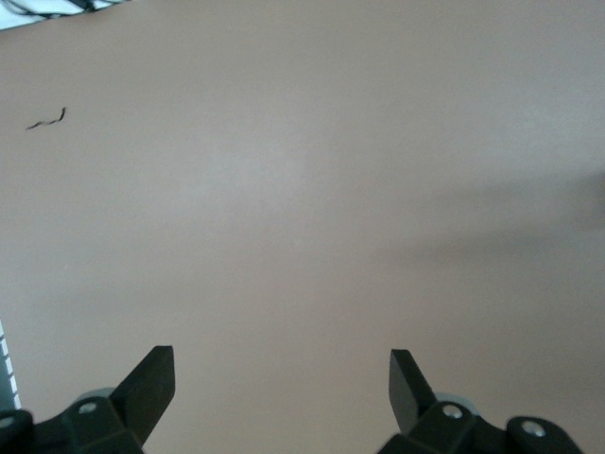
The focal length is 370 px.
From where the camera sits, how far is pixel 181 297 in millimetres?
651

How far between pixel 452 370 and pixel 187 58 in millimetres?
668

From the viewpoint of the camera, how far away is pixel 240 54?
581 mm

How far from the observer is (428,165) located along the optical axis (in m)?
0.560

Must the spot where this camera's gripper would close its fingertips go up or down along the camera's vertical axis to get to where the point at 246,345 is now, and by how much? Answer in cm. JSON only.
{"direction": "down", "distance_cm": 14.0}

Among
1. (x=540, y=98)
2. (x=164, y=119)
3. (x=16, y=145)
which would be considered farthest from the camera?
(x=16, y=145)

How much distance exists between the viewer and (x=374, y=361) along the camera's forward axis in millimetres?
613

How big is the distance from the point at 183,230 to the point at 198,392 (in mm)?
302

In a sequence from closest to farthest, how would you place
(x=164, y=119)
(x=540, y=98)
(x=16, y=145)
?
(x=540, y=98) → (x=164, y=119) → (x=16, y=145)

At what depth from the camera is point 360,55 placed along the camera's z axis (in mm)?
554

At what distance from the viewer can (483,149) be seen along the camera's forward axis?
54.5cm

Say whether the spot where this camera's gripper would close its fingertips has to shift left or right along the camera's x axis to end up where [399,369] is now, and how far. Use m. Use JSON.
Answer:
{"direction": "right", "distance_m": 0.045}

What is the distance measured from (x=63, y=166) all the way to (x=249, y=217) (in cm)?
35.5

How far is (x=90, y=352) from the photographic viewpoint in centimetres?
69.5

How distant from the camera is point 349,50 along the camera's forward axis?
55.6 centimetres

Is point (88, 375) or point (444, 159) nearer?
point (444, 159)

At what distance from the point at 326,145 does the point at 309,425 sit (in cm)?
48.5

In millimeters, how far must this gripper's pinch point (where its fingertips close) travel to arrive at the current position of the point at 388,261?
447

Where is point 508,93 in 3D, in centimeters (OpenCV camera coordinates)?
(29.6, -20.1, 53.1)

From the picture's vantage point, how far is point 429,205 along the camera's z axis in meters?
0.567

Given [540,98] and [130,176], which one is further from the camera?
[130,176]

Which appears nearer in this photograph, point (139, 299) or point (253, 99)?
point (253, 99)

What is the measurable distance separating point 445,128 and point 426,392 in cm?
51.0

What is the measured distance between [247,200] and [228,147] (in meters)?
0.092

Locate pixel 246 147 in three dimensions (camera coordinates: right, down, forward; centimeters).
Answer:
(-9.7, -13.7, 59.9)

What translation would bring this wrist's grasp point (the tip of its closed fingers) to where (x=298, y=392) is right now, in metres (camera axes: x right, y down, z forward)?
(-0.002, 0.222, 0.477)

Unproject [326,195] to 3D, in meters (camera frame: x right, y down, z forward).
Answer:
(0.034, -0.057, 0.589)
